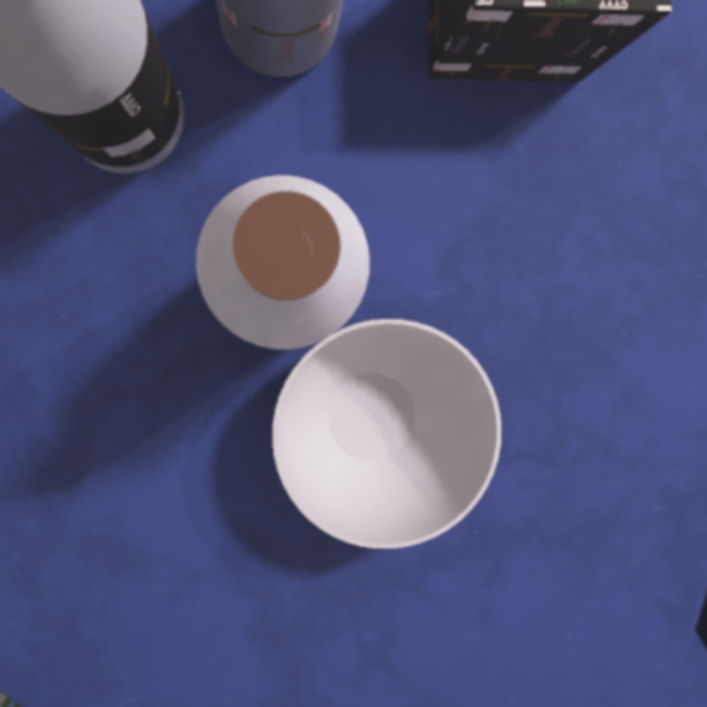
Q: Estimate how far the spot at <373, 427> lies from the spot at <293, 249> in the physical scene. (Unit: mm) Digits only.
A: 222
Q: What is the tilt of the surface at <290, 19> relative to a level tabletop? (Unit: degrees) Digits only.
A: 90
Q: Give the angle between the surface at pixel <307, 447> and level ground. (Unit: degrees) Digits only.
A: 46
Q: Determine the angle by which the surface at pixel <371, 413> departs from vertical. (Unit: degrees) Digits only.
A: 90
